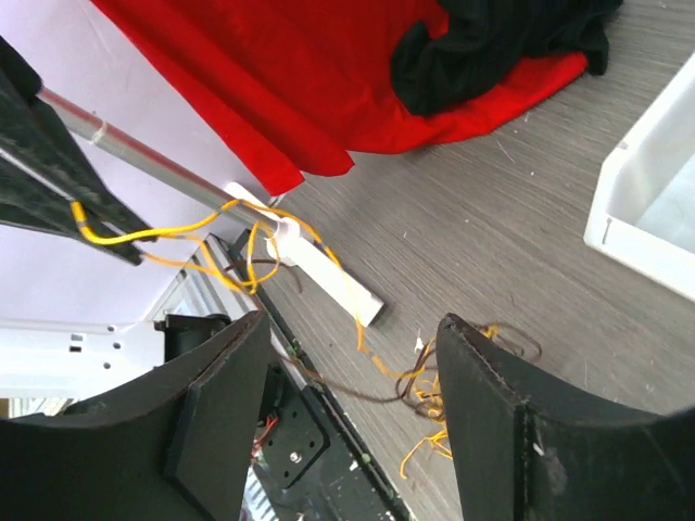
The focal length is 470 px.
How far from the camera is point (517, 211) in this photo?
0.423m

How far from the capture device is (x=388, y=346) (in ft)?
1.485

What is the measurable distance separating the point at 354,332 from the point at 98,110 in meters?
0.413

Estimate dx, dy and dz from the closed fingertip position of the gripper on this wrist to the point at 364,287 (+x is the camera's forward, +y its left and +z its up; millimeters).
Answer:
(347, -17, -8)

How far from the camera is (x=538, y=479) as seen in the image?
0.065m

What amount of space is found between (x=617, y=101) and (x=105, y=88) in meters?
0.554

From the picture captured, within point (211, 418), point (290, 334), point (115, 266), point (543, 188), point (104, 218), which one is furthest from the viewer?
point (115, 266)

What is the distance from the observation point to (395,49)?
519mm

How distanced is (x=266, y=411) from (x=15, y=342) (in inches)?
9.11

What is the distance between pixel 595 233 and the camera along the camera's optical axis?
0.333 metres

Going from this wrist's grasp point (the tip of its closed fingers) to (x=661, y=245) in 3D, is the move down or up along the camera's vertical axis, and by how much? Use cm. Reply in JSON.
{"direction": "up", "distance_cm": 2.9}

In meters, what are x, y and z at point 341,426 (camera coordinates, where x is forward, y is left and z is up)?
(0.462, 0.005, -0.164)

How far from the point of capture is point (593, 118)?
0.413 metres

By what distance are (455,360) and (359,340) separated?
361mm

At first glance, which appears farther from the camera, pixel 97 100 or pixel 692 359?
pixel 97 100

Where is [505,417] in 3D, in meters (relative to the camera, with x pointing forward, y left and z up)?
(0.079, -0.027, -0.027)

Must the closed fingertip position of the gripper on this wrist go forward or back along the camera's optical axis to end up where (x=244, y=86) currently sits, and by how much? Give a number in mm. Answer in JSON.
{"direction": "forward", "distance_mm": 209}

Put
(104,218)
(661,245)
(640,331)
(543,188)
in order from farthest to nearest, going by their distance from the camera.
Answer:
(543,188), (640,331), (661,245), (104,218)

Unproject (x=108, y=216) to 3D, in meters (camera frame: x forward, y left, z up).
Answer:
(0.155, 0.078, 0.014)

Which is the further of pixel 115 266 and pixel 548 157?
pixel 115 266

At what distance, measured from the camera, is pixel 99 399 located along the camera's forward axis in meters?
0.080

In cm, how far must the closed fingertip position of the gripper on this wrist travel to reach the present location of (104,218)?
8.7

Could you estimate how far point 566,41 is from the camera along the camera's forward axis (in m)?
0.419

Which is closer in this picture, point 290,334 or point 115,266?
point 290,334

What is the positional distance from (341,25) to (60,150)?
14.64 inches

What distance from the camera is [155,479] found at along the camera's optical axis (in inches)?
2.66

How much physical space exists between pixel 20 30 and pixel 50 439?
1.999 feet
